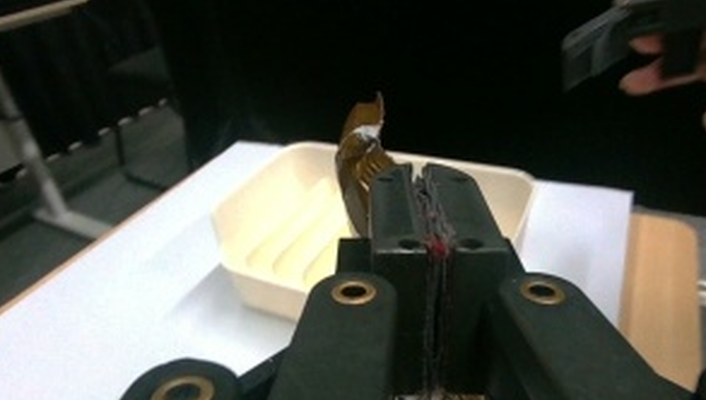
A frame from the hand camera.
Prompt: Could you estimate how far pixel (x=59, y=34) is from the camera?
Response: Roughly 209.1 cm

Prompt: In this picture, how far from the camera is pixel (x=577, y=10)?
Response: Roughly 87.3 cm

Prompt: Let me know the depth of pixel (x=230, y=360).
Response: Roughly 40.2 cm

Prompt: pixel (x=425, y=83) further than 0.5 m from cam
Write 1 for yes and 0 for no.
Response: 1

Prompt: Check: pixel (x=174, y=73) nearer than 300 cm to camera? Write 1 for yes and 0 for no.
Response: 1

